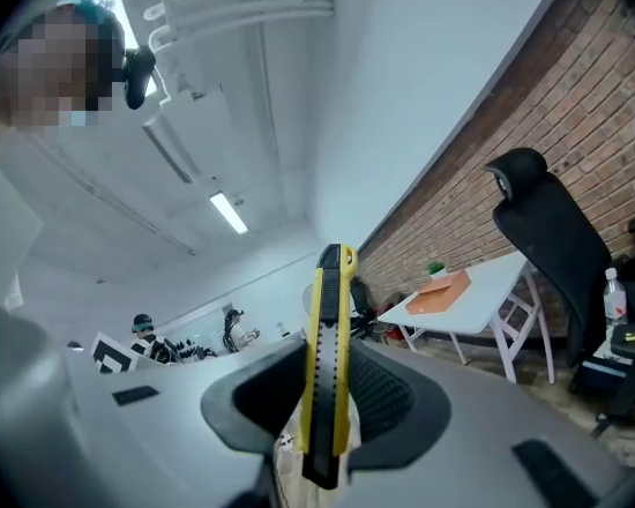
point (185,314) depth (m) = 3.57
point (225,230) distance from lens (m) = 3.76
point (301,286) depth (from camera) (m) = 3.85
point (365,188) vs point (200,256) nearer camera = point (365,188)
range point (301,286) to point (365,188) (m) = 2.74
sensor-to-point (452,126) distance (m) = 0.63
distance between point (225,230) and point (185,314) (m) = 2.30
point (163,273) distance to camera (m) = 3.72
